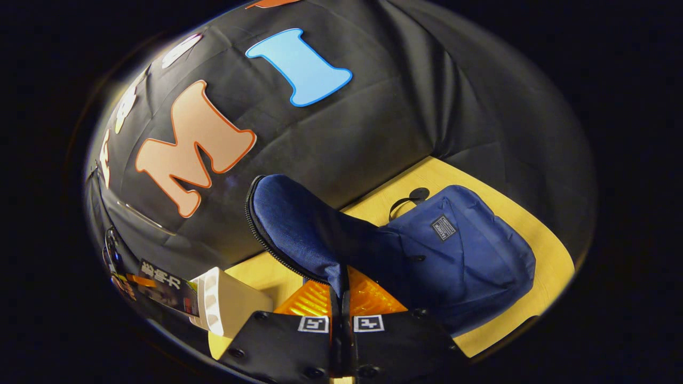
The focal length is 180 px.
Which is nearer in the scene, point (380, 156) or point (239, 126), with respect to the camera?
point (239, 126)

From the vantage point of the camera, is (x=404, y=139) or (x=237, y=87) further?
(x=404, y=139)

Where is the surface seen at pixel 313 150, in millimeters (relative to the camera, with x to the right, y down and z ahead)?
(-23, -42, 130)

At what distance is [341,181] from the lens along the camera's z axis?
0.500 ft

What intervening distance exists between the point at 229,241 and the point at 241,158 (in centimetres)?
12.0

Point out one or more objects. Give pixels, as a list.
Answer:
- navy-blue fabric schoolbag (469, 250)

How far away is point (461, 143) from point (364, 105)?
124 millimetres

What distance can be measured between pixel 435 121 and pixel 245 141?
0.177 meters

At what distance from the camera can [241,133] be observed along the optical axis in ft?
0.344

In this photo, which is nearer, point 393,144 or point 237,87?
point 237,87

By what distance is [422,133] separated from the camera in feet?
0.481

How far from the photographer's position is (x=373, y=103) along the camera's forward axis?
121 millimetres

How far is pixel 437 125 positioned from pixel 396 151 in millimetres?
60

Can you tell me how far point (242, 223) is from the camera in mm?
152

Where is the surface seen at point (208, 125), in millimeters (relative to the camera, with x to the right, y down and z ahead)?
(-104, -63, 89)

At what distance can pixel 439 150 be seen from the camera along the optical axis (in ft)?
0.524

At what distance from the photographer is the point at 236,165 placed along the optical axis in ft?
0.374

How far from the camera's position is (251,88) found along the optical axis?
90 millimetres
